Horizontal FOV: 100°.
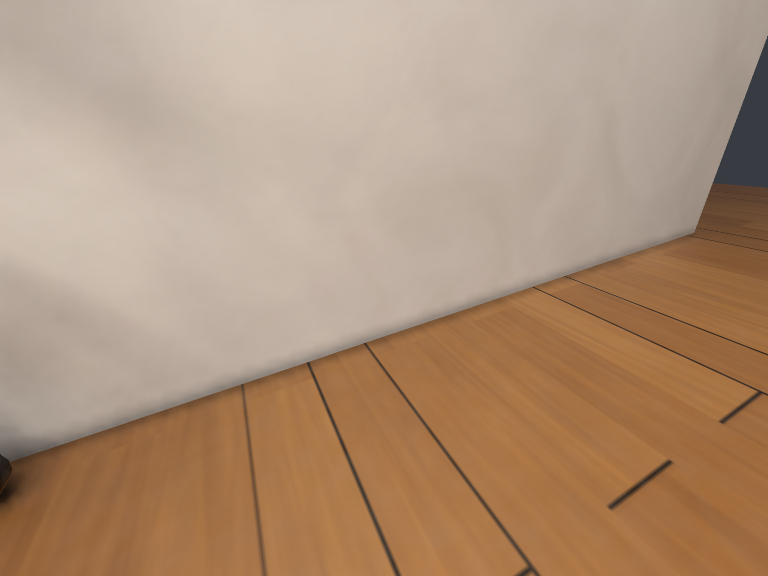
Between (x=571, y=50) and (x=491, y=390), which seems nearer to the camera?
(x=491, y=390)

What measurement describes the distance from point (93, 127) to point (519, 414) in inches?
30.79

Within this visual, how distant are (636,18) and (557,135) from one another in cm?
31.9

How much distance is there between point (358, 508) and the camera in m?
0.44

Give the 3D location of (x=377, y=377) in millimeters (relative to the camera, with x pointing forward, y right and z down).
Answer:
(673, -14, 187)

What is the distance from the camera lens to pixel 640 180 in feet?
3.35

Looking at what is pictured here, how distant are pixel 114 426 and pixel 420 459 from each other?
1.865 ft

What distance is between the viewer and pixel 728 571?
0.36 meters

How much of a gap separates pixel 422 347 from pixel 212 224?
19.65 inches

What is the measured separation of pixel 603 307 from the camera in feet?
2.81

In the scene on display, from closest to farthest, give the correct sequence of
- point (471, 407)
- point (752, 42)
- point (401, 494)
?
1. point (401, 494)
2. point (471, 407)
3. point (752, 42)

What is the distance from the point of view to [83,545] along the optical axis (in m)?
0.42

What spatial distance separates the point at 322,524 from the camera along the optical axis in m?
0.43

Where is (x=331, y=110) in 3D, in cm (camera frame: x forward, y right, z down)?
(55.9, -9.1, -30.8)

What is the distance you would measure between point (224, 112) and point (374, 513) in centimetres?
62.3

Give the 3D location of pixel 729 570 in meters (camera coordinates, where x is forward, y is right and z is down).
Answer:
(0.358, 0.384, 0.314)

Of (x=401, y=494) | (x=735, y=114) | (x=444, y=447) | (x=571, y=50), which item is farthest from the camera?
(x=735, y=114)

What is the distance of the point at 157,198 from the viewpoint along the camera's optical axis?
499 millimetres

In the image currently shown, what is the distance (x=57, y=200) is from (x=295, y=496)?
21.09 inches

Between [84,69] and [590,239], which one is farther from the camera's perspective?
[590,239]

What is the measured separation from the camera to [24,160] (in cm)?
42.2

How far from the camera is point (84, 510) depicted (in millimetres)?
465

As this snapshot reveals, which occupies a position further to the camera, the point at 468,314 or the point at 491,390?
the point at 468,314
